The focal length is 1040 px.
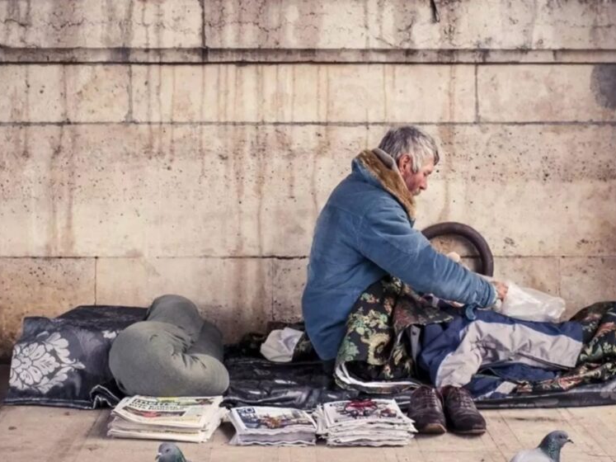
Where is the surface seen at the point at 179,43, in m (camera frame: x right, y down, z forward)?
(-0.80, -1.16, 6.47)

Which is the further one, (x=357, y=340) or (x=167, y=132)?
(x=167, y=132)

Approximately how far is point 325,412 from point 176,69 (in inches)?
101

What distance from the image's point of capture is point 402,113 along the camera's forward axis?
260 inches

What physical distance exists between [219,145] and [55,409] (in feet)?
6.61

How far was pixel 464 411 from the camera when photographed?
16.5 ft

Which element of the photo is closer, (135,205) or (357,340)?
(357,340)

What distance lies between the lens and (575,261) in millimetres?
6707

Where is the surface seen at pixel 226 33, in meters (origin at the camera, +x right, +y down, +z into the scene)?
(-0.51, -1.23, 6.48)

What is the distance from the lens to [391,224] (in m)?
5.32

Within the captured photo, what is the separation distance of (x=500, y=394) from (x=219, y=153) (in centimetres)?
235

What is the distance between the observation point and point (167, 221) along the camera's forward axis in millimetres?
6632

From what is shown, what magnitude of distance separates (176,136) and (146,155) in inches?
9.0

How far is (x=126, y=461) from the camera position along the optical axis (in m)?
4.62

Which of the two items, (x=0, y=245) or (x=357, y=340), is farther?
(x=0, y=245)

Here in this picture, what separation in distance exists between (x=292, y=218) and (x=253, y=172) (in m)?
0.38

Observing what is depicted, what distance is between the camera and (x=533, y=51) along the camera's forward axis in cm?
656

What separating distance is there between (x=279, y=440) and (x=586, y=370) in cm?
180

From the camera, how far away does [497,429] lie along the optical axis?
513 centimetres

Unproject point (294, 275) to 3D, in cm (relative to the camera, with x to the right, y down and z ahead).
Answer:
(-8, 28, 667)

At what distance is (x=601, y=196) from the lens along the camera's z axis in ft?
21.9
